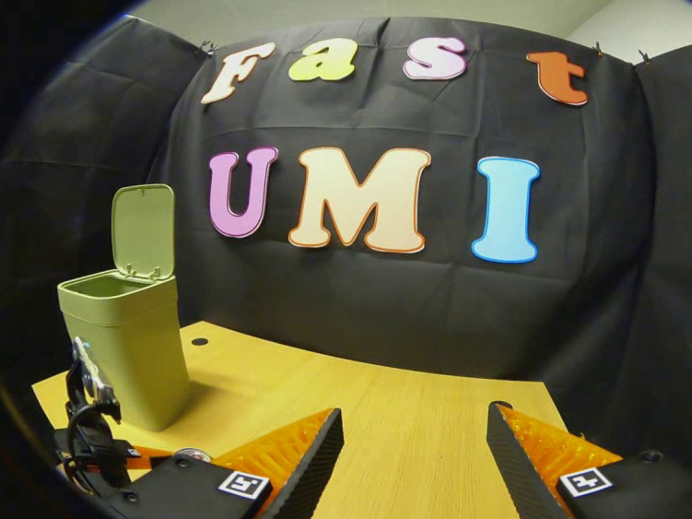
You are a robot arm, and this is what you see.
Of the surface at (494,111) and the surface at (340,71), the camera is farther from the surface at (340,71).
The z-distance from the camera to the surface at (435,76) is 674 mm.
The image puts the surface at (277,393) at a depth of 572 mm.
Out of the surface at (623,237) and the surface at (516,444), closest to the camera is the surface at (516,444).
